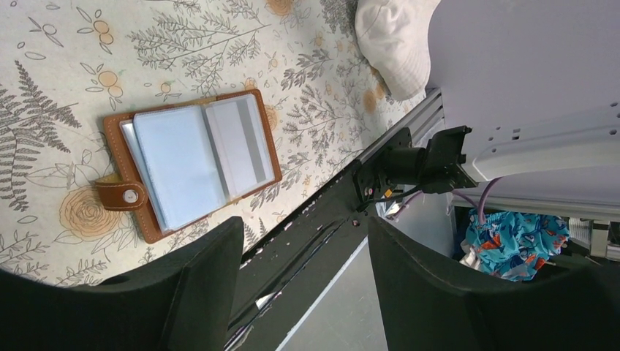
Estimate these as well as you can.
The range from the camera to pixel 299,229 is 0.395 meters.
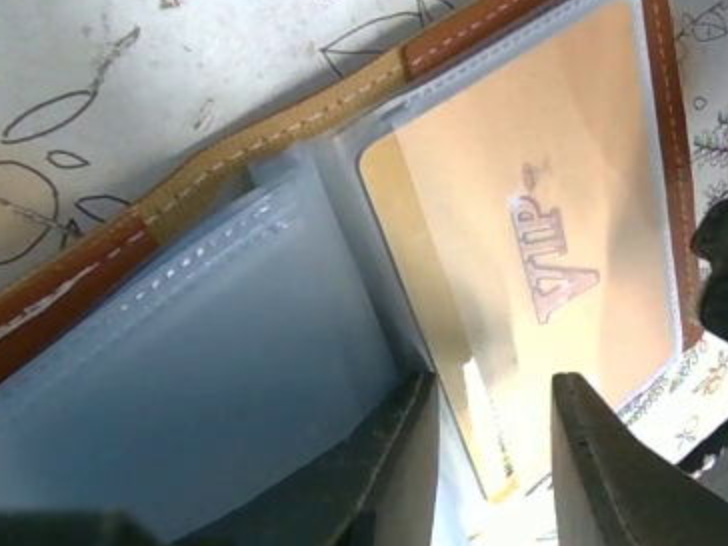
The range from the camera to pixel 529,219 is 0.141 meters.
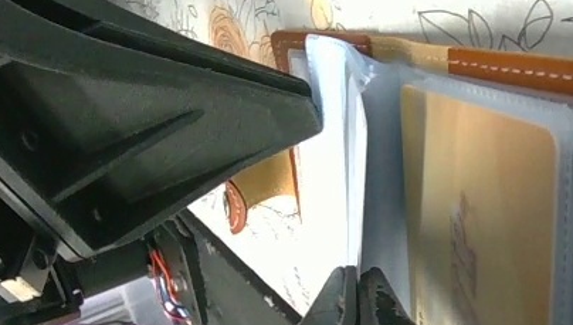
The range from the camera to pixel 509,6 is 0.121 meters.
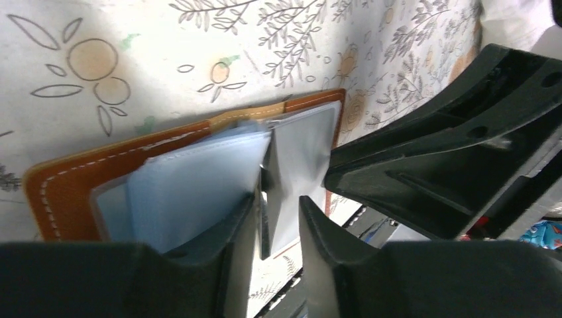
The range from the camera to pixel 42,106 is 0.076 meters.
